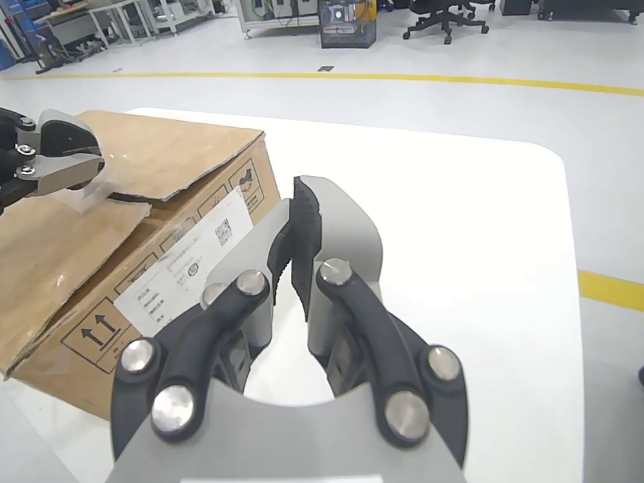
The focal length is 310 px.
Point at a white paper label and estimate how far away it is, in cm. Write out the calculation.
Location: (179, 265)
Edge pixels: (131, 323), (248, 214)
Span in the image = sqrt((248 - 131)^2 + (323 - 214)^2) = 160 px
Real span ≈ 12.7 cm
Depth = focal length * real span / span in the image = 310 * 12.7 / 160 = 24.6 cm
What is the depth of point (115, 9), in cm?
443.5
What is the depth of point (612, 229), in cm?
100.3
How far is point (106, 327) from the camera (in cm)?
19.5
